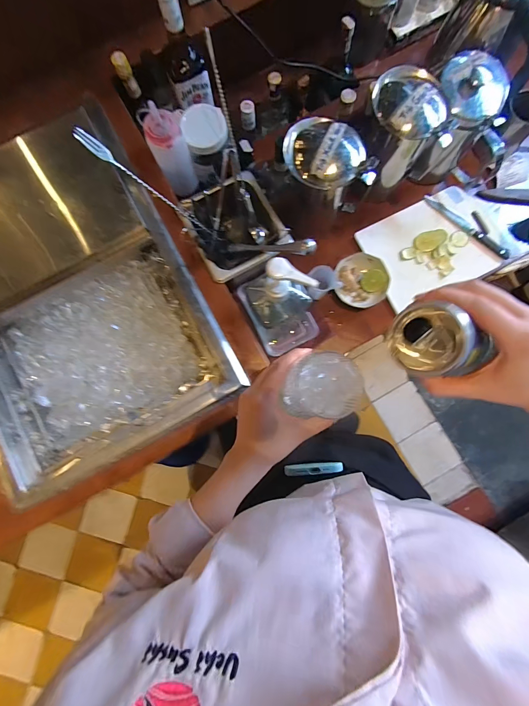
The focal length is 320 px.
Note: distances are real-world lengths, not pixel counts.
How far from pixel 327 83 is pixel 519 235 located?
593mm

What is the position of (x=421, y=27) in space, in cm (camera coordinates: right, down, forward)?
(37.5, -77.8, 75.6)

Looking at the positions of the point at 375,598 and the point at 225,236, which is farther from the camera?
the point at 225,236

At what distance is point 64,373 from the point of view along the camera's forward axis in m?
0.626

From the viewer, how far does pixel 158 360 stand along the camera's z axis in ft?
2.050

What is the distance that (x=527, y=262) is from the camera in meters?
0.852

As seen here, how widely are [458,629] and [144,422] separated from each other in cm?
52.5

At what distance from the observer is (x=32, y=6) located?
0.688m

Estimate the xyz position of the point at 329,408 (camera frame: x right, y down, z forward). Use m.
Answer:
(0.062, 0.053, 0.302)

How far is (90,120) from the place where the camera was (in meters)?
0.613

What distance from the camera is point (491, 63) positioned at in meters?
0.556

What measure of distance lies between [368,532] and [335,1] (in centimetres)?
100.0

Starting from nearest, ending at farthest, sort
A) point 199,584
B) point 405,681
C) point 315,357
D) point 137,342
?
1. point 405,681
2. point 199,584
3. point 315,357
4. point 137,342

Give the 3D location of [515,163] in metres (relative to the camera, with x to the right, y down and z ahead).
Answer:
(0.589, -0.445, 0.742)

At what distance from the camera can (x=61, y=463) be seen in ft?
1.800

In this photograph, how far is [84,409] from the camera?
607 mm

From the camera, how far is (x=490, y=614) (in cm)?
16.9

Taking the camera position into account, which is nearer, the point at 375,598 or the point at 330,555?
the point at 375,598

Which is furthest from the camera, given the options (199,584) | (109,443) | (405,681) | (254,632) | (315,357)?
(109,443)

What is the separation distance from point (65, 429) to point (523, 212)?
1.111 m

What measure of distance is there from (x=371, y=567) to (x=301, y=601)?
48 millimetres

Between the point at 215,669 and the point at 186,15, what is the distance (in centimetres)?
99.5

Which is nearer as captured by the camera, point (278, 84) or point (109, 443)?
point (109, 443)
